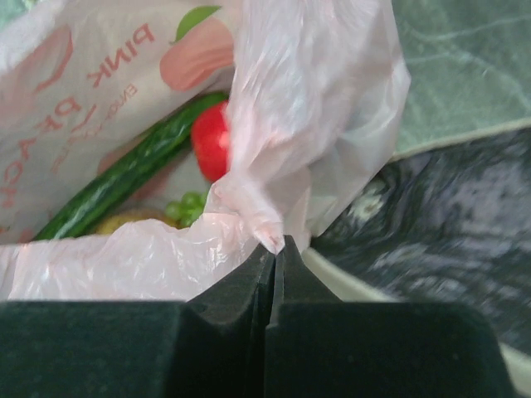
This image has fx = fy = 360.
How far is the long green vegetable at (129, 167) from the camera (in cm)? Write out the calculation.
True size ≈ 2.8 cm
Edge pixels: (121, 158), (144, 183)
Size in pixels = √((144 - 121)² + (183 - 158)²) = 34 px
Depth = focal length × true size / size in pixels = 360 × 2.8 / 34 = 29.6 cm
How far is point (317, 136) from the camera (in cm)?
15.2
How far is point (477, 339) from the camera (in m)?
0.031
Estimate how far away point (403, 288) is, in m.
0.198
